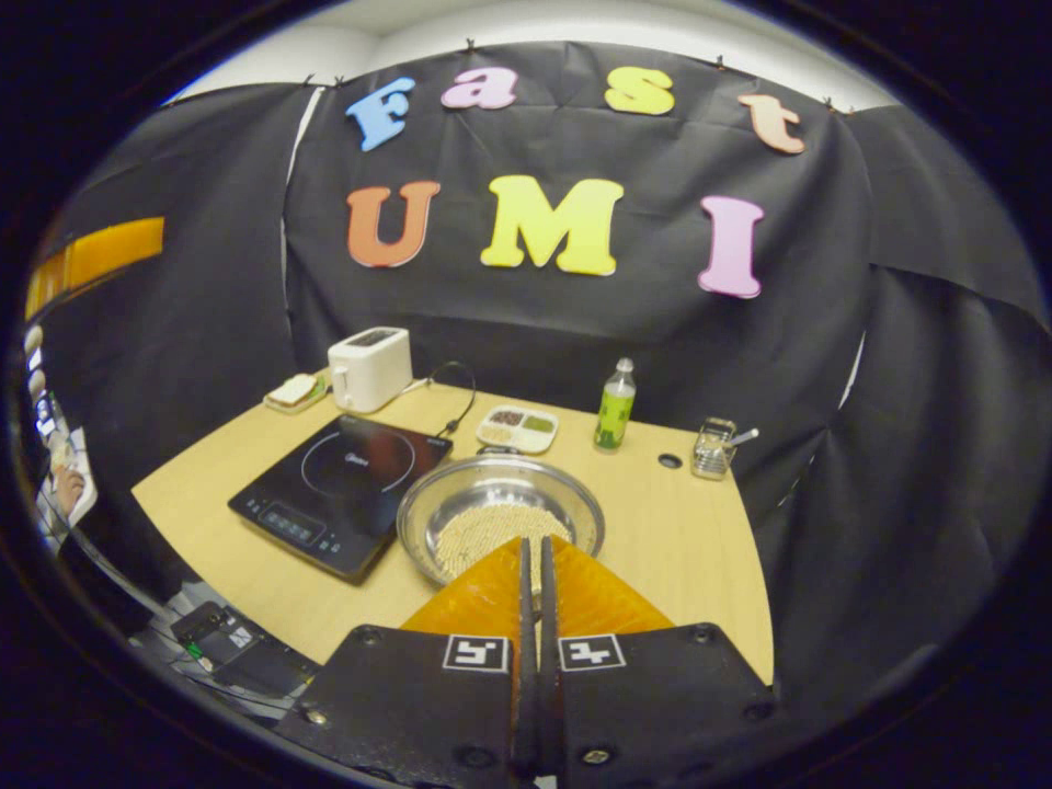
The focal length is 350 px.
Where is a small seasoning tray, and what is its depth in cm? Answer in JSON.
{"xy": [517, 430], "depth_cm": 74.9}
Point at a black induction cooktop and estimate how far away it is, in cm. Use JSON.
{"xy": [340, 477], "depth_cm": 48.3}
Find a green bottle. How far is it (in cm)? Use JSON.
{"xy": [614, 406], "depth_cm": 66.5}
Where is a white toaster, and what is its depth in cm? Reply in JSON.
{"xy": [368, 367], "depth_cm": 71.6}
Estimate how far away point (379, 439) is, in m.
0.593
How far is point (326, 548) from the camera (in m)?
0.356
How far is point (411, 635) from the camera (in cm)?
6.6
